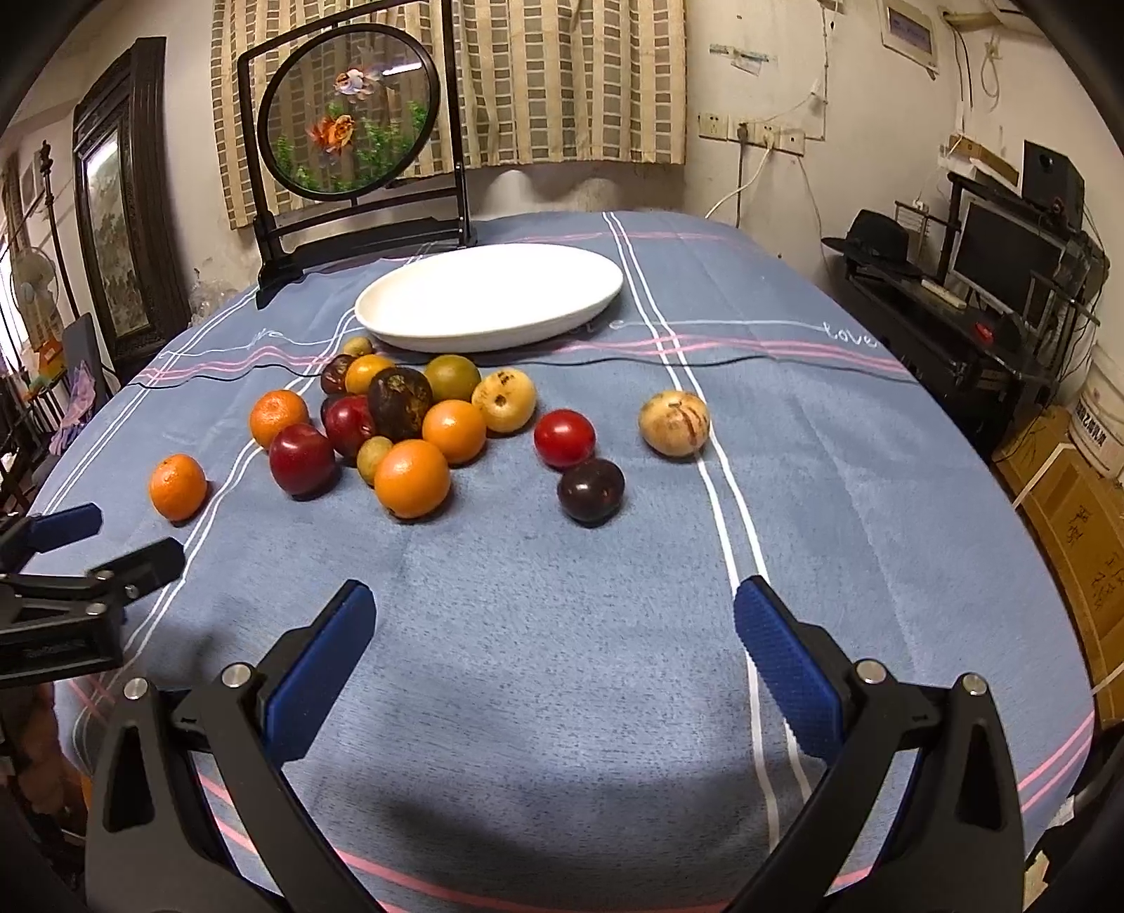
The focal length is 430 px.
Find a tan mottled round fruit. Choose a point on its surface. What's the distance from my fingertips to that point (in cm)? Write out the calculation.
Where the fingertips would meet: at (560, 577), depth ≈ 12.9 cm
Tan mottled round fruit: at (673, 420), depth ≈ 21.7 cm
Ahead = object depth - fingertip depth = 21.7 - 12.9 = 8.8 cm
Right of the fingertips ≈ 5.9 cm
Down from the fingertips ≈ -5.6 cm
Straight-line distance = √(ahead² + right² + down²) = √(8.8² + 5.9² + (-5.6)²) = 12.0 cm
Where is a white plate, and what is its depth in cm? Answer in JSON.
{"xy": [489, 296], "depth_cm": 41.5}
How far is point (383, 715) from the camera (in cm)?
13.1
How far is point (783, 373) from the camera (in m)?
0.275
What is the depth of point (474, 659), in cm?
15.1
